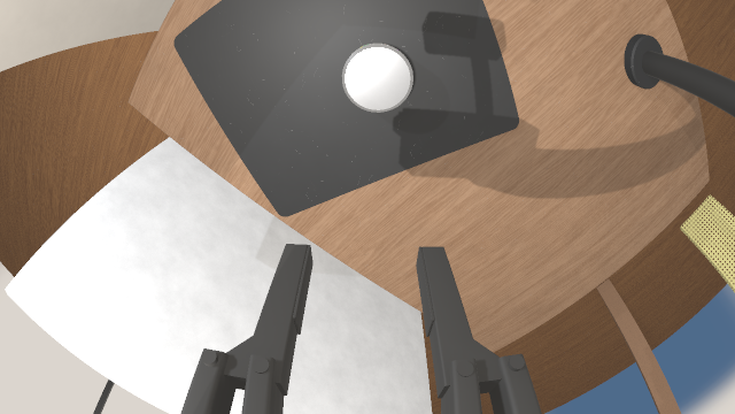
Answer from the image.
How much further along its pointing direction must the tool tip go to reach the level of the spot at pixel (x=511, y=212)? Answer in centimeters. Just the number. 30
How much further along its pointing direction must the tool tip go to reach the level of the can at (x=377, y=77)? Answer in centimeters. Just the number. 28
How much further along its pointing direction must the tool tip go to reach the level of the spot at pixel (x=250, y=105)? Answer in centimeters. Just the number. 32
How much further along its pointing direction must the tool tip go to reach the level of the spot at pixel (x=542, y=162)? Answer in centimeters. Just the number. 31
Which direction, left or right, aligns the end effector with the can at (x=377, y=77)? right
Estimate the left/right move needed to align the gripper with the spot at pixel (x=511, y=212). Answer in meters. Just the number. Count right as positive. +0.24
